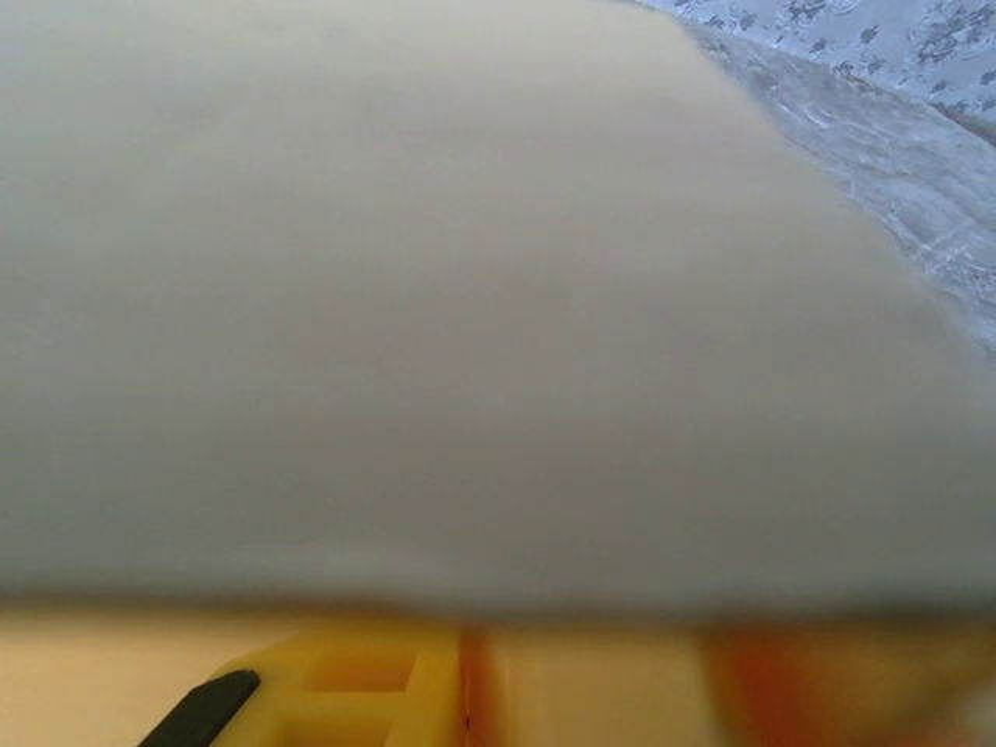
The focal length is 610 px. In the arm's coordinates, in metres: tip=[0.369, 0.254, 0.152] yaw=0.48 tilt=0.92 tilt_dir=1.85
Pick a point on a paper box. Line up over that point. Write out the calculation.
Paper box: pixel (467, 312)
Going straight down, the gripper lands at: (405, 642)
Offset right in the picture: about 0.020 m
Offset up in the picture: about 0.135 m
Picture right, in the arm's axes = (cos(yaw), sin(yaw)) = (cos(0.48), sin(0.48)) = (0.887, 0.462)
Picture up, in the arm's axes = (-sin(yaw), cos(yaw)) = (-0.462, 0.887)
Move = offset right * picture right + offset up * picture up = 0.020 * (0.887, 0.462) + 0.135 * (-0.462, 0.887) = (-0.045, 0.129) m
New position = tip + move = (0.369, 0.254) + (-0.045, 0.129) = (0.324, 0.383) m
Distance to move = sqrt((-0.045)^2 + 0.129^2) = 0.137 m
Lined up already (within 0.02 m)? 0.137 >= 0.02, so no
